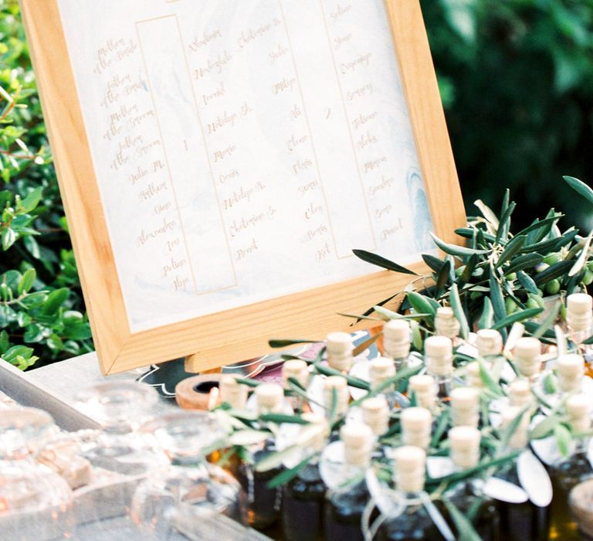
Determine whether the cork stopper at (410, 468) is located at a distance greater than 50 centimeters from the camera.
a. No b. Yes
b
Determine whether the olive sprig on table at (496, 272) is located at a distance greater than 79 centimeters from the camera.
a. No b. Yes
b
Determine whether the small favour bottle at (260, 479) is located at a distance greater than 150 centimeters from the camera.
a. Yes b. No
b
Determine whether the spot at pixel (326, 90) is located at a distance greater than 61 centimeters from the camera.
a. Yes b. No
a
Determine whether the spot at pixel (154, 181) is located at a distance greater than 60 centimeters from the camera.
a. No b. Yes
b
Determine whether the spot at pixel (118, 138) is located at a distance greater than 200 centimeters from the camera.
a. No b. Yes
a
